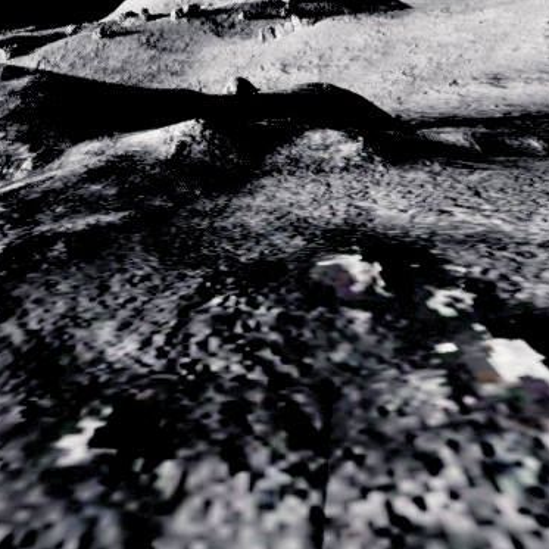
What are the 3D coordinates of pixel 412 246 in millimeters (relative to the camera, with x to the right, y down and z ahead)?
(452, -90, 1632)

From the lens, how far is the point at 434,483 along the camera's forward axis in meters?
0.73

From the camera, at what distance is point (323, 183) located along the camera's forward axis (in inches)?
108

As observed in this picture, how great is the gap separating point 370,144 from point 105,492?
119 inches

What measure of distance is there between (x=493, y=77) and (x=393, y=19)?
118 feet

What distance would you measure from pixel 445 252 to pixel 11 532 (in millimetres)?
1396

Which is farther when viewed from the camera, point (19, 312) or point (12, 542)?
point (19, 312)

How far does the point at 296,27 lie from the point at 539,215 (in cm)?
8452

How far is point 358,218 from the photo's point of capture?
2.13 metres

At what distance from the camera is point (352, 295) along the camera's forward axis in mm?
1332

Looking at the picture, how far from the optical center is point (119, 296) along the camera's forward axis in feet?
4.63

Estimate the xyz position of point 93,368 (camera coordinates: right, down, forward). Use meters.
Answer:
(-0.44, 0.23, 1.09)

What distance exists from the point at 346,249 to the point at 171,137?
226cm

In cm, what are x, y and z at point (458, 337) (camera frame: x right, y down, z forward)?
(42, 15, 114)

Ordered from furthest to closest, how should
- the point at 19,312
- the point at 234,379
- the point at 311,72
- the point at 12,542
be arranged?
the point at 311,72
the point at 19,312
the point at 234,379
the point at 12,542

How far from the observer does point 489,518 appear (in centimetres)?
66

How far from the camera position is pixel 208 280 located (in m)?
1.49

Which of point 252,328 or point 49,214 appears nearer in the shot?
point 252,328

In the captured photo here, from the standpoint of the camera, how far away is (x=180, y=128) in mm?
3522

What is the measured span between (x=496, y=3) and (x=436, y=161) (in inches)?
2862

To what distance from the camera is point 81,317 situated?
129cm

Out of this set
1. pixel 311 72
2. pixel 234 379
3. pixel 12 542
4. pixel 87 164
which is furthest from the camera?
pixel 311 72

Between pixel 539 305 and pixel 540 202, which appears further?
pixel 540 202
